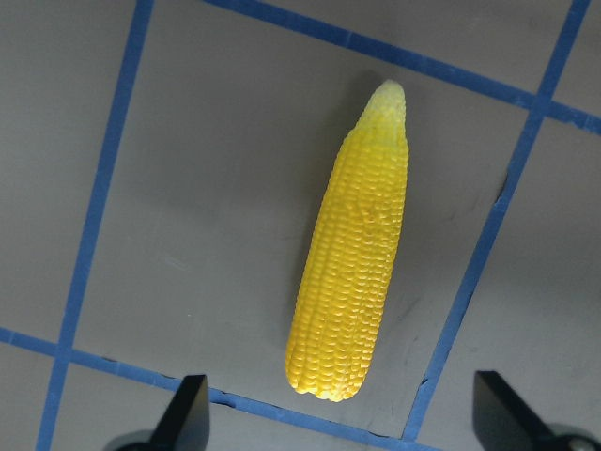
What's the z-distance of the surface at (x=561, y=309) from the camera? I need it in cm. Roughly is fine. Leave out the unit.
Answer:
28
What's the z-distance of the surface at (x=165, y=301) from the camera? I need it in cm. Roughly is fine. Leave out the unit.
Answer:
28
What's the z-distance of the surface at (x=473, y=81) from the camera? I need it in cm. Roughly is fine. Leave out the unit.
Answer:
25
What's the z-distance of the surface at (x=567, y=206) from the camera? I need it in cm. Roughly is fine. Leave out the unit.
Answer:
27
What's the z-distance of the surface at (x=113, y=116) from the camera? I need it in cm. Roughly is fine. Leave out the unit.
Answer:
26
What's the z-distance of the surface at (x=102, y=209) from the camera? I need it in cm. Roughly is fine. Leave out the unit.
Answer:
27
